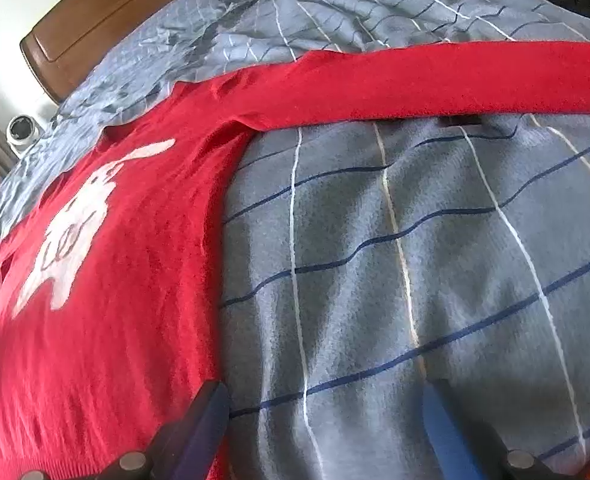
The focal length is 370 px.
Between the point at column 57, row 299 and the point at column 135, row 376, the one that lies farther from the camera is the point at column 57, row 299.
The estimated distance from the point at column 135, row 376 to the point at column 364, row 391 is 0.111 meters.
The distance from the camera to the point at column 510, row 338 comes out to 0.101 meters.
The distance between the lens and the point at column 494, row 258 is 0.119 meters.
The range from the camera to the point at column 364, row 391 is 0.118 meters.
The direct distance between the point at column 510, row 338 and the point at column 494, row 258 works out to 0.031 meters.
